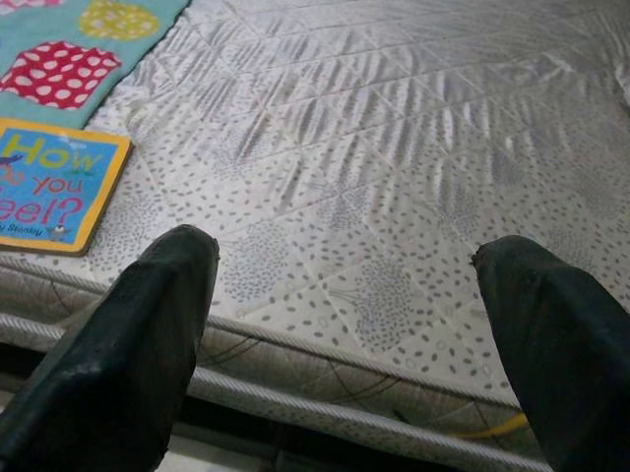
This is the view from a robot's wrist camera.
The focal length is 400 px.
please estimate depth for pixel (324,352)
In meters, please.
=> 0.41
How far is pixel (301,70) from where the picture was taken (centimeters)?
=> 70
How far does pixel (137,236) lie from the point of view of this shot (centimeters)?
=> 46
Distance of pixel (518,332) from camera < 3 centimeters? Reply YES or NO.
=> NO.
